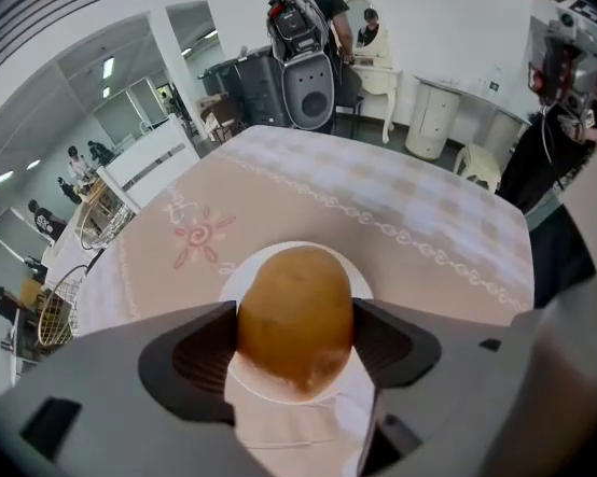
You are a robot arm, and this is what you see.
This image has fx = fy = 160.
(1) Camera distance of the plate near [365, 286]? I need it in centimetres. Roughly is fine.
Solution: 15 centimetres
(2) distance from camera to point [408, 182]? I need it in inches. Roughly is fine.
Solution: 9 inches
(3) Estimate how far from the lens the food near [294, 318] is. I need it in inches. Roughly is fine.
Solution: 3 inches
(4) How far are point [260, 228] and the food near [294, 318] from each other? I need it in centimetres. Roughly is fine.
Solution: 16 centimetres
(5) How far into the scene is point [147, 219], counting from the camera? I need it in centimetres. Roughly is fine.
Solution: 27 centimetres
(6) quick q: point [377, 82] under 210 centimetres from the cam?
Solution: Yes
